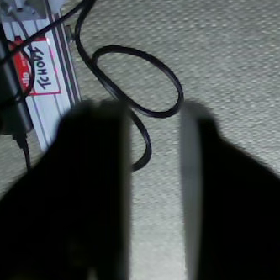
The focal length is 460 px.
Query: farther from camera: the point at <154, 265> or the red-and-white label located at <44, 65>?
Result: The point at <154, 265>
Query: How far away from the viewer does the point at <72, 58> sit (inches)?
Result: ~26 inches
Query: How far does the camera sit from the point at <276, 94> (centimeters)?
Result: ~67 centimeters
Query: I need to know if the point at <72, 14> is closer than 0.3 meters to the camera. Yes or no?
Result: No
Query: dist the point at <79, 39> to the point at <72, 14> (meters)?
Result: ~0.04 meters
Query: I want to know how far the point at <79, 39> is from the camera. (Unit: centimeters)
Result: ~65 centimeters
